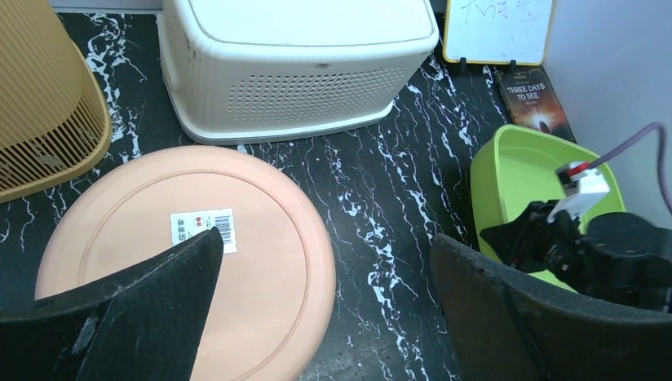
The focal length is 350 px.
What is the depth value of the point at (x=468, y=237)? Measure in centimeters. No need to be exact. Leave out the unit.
64

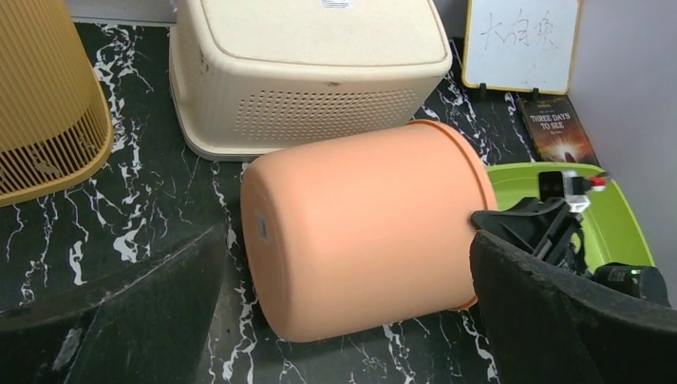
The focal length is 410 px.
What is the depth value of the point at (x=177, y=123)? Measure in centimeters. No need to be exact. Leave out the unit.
59

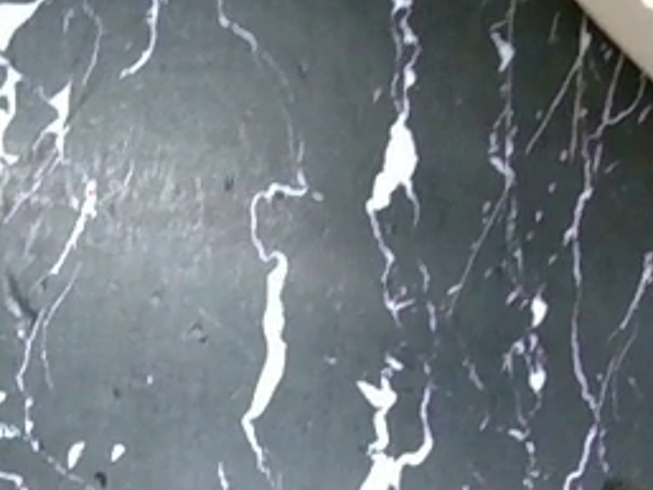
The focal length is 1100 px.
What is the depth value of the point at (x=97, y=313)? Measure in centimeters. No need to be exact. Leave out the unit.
30

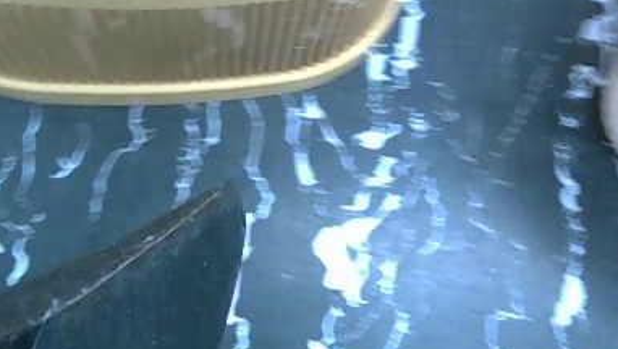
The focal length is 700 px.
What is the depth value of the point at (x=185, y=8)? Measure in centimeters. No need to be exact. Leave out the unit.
28

